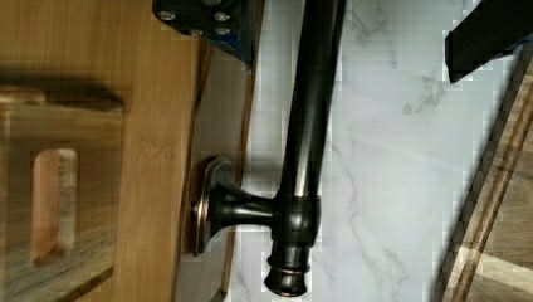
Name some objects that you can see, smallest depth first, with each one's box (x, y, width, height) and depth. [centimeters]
1. wooden cutting board: [0, 86, 123, 215], 13.8 cm
2. black metal bar handle: [194, 0, 152, 297], 20.4 cm
3. wooden cutting board: [434, 48, 99, 254], 25.6 cm

